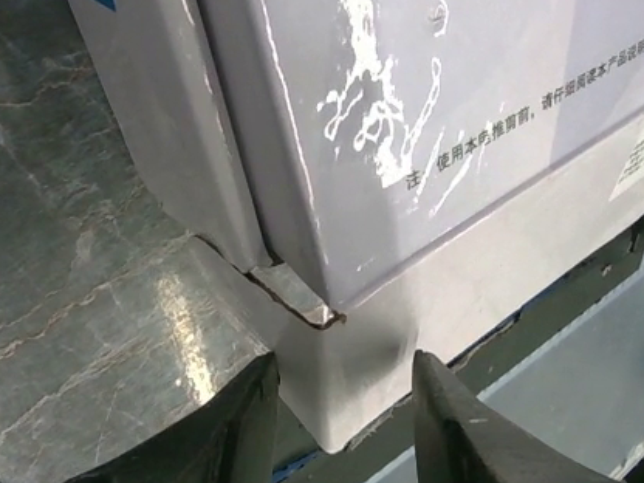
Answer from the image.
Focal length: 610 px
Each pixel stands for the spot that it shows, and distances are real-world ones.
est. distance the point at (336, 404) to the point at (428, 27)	3.3 inches
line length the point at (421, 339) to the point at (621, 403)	21.7 inches
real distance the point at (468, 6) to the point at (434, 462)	3.1 inches
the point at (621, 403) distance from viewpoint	23.5 inches
